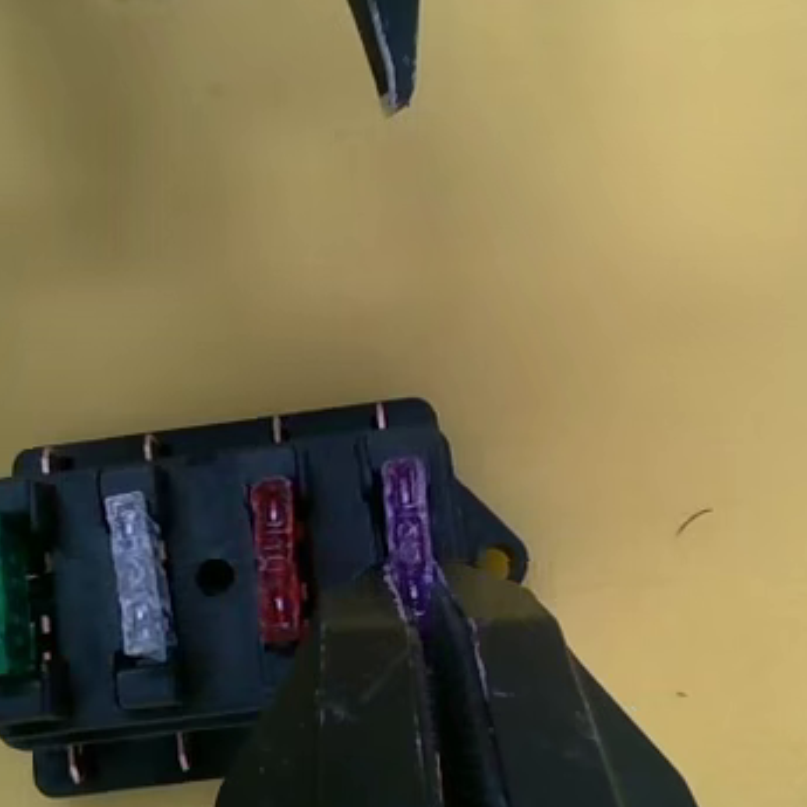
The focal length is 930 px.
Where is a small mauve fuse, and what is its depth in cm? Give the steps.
Pixel: (272, 499)
Endpoints: (271, 478), (284, 643)
Size in pixels = √((284 − 271)² + (643 − 478)²) = 166 px
Physical size ≈ 2.0 cm
Distance = focal length × physical size / size in pixels = 930 × 2.0 / 166 = 11.2 cm
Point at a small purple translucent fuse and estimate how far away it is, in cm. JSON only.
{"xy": [408, 513], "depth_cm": 10.4}
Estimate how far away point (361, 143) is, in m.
0.15
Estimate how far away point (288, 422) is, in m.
0.13
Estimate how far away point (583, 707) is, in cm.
7.0
